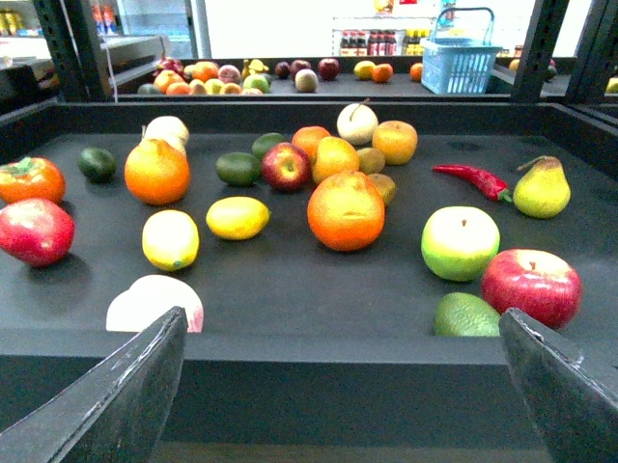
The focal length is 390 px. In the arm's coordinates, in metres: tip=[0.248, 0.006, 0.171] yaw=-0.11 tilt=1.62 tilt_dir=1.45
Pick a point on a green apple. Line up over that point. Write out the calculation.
Green apple: at (460, 240)
Where the gripper would land: below the picture
Gap right in the picture ~ 0.149 m
Gap up in the picture ~ 0.281 m
Picture right, in the arm's axes = (cos(yaw), sin(yaw)) = (cos(-0.11), sin(-0.11)) = (0.994, -0.110)
Picture up, in the arm's axes = (-sin(yaw), cos(yaw)) = (0.110, 0.994)
Move = gap right * picture right + gap up * picture up = 0.149 * (0.994, -0.110) + 0.281 * (0.110, 0.994) = (0.179, 0.263) m
Goal = tip + move = (0.248, 0.006) + (0.179, 0.263) = (0.427, 0.269) m
Length of the move = sqrt(0.179**2 + 0.263**2) = 0.318 m
Lined up already (within 0.02 m)? 0.318 >= 0.02, so no
